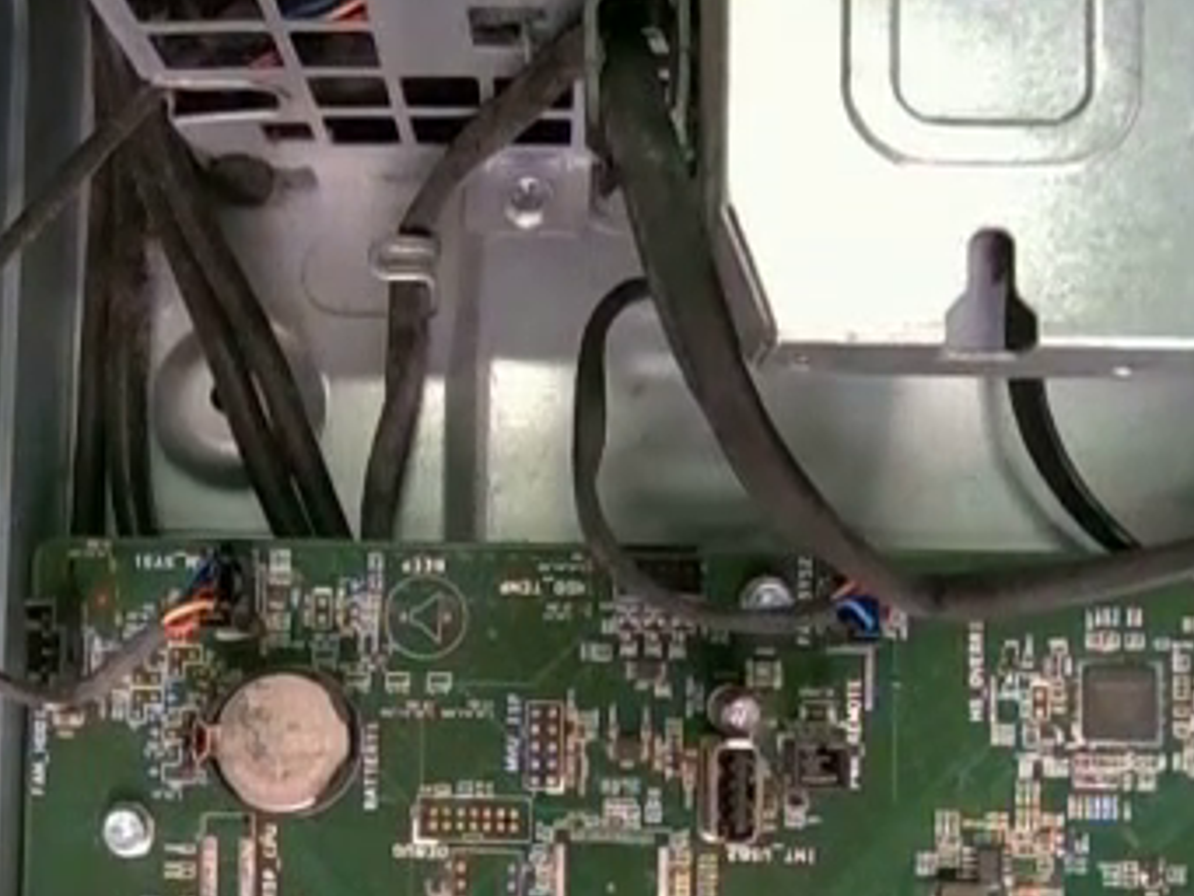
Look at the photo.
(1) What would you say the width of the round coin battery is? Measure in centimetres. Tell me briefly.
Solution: Best guess: 2.1 cm.
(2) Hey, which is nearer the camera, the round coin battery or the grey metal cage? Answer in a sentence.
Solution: That would be the grey metal cage.
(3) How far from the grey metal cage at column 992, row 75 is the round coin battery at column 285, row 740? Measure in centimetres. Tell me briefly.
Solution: 12.6 cm or so.
